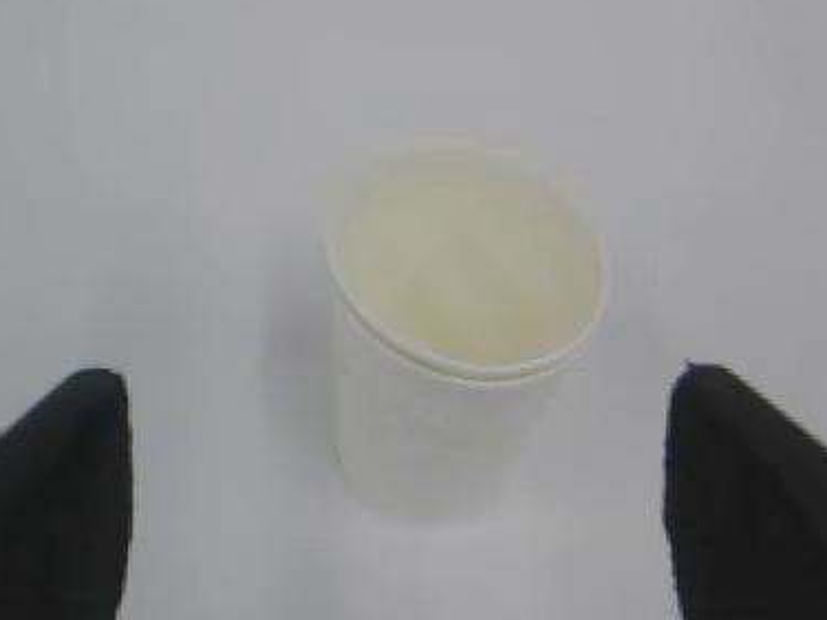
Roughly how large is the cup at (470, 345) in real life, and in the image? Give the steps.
Actual size ≈ 10.2 cm
Edges: (461, 145), (478, 515)
Size in pixels = sqrt((478 - 461)^2 + (515 - 145)^2) = 370 px
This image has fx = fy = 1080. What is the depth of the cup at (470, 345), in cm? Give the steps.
Distance = focal length * actual size / size in pixels = 1080 * 10.2 / 370 = 29.8 cm
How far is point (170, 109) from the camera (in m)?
0.410
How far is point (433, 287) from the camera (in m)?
0.300
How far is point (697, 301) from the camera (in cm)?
36.6
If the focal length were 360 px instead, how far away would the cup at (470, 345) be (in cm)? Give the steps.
Distance = focal length * actual size / size in pixels = 360 * 10.2 / 370 = 9.9 cm
